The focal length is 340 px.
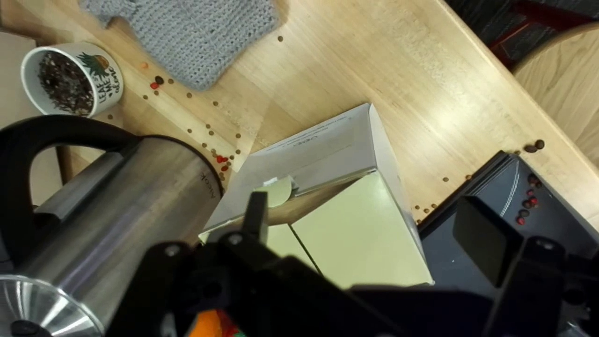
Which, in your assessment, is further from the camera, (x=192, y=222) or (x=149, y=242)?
(x=192, y=222)

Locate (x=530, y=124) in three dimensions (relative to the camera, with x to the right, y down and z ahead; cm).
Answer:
(23.6, -4.5, 35.1)

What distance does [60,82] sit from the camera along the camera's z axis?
0.370 m

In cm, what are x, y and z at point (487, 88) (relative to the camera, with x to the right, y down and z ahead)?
(18.5, -7.9, 33.9)

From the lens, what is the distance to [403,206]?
26.4cm

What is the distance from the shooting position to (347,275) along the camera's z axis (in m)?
0.268

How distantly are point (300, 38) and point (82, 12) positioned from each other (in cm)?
23.5

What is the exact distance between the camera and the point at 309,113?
37.8 centimetres

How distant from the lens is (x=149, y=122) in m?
0.413

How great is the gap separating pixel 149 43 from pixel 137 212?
16.9 centimetres

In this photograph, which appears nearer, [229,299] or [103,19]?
[229,299]

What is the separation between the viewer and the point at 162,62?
1.152 ft

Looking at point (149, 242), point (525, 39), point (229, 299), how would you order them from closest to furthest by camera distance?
point (229, 299)
point (149, 242)
point (525, 39)

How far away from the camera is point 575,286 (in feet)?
0.361

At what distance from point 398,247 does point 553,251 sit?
0.139m

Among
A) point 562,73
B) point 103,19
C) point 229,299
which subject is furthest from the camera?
point 562,73

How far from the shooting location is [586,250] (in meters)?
0.398

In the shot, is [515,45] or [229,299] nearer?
[229,299]

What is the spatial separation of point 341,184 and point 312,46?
171 millimetres

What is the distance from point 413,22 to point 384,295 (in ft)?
0.969

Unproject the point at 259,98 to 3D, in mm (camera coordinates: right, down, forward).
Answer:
(-44, -77, 380)

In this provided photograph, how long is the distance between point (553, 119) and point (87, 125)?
76.4 cm

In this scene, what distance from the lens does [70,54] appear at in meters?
0.332
